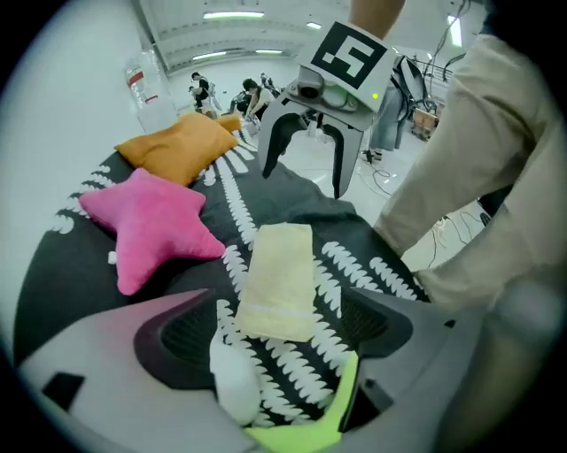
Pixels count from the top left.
measured depth of point [338, 230] (centimeters):
31
point [269, 134] camera distance (centimeters):
15
depth to point [387, 259] (centimeters):
25
